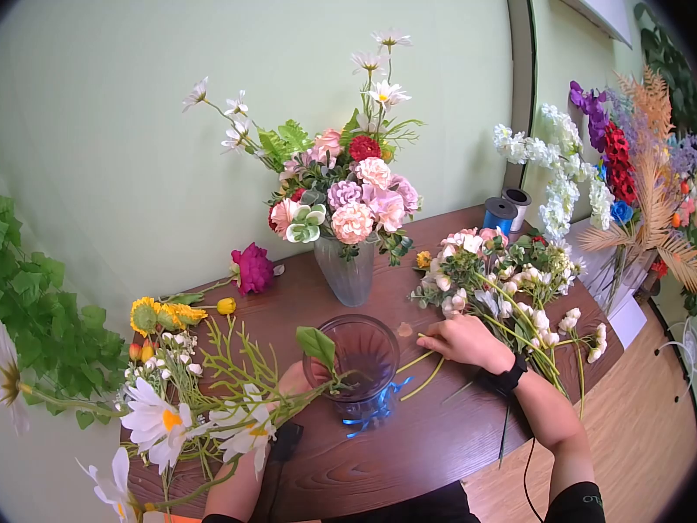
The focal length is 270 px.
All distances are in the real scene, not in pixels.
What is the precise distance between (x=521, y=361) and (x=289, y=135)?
48.8cm

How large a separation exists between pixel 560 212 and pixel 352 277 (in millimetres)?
558

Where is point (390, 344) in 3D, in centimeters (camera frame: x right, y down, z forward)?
(4.5, 8.6, 26.9)

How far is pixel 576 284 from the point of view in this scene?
486 millimetres

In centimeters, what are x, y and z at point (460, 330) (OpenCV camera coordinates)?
(17.6, 10.7, 38.3)

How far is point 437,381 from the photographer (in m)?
0.408

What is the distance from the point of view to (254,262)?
59.3cm

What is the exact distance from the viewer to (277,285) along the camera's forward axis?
0.631m

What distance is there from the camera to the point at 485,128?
1.951ft

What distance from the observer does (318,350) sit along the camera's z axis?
23.1 cm

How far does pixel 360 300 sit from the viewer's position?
524 mm

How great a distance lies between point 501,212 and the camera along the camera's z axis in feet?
1.848

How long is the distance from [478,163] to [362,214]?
0.582 m

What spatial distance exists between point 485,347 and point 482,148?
55.6 cm

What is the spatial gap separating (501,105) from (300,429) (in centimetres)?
87.8

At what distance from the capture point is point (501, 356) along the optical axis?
33.8cm

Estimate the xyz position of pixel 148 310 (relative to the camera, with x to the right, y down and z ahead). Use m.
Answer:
(-0.484, 0.118, 0.508)
